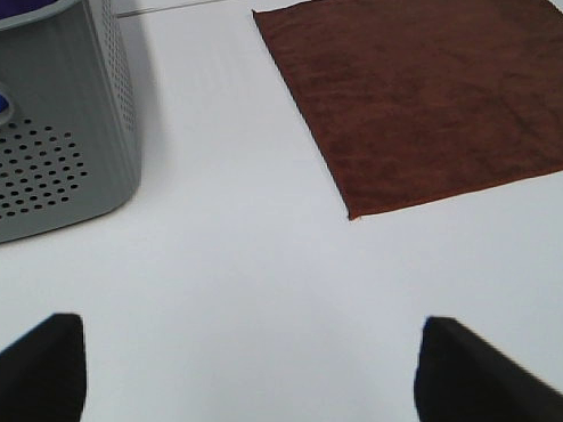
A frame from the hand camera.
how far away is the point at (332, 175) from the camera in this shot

around 50.4cm

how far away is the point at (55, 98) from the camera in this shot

around 36.7cm

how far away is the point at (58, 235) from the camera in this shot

around 46.7cm

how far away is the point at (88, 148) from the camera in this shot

around 41.2cm

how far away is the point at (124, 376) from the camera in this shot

around 38.6cm

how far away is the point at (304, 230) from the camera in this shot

around 46.5cm

